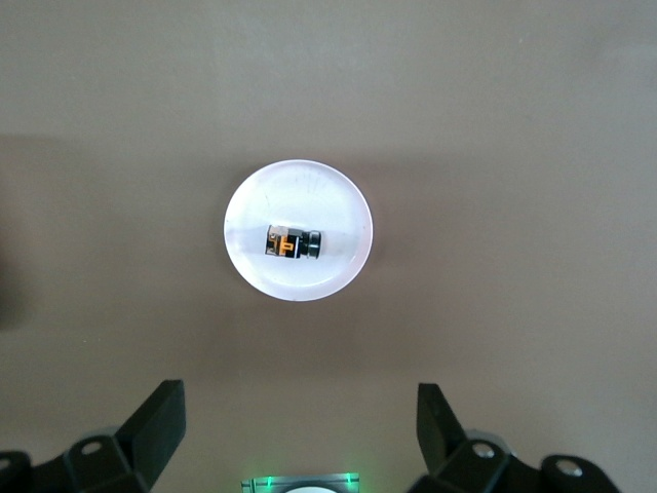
Input: gripper pushed 14 cm where it points... still short of the switch at (x=293, y=243)?
Output: yes
Input: Left or right: which way must the jaws travel to line up with the switch at (x=293, y=243)?
Output: left
Input: In the end effector frame, what up/down move lines me up with the switch at (x=293, y=243), in cm? Just the number. Use signs: + is up.
Output: 2.8
